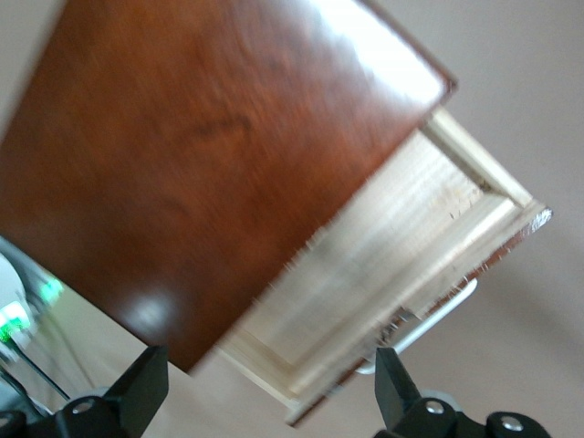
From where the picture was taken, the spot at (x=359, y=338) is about 36 cm away.
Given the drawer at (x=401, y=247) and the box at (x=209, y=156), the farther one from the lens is the drawer.
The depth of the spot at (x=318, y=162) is 26 cm.
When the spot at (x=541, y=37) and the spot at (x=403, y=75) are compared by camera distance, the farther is the spot at (x=541, y=37).
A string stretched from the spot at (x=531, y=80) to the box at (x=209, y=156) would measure 39 cm.
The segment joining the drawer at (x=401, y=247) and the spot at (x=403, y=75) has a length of 19 cm.
